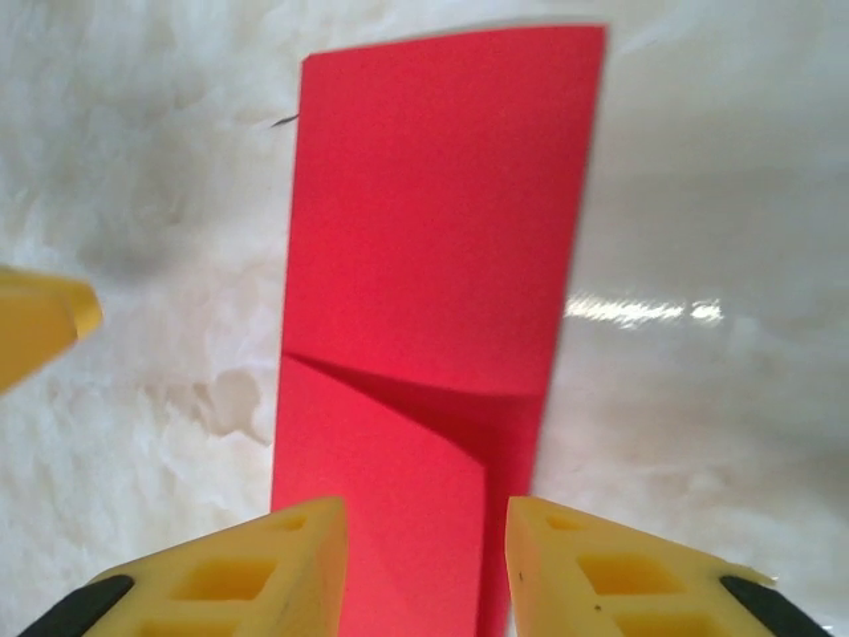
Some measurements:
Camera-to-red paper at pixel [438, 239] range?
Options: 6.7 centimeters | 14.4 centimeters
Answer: 14.4 centimeters
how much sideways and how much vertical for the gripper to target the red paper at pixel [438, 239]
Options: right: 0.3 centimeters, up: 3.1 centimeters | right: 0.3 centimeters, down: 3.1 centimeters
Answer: right: 0.3 centimeters, up: 3.1 centimeters
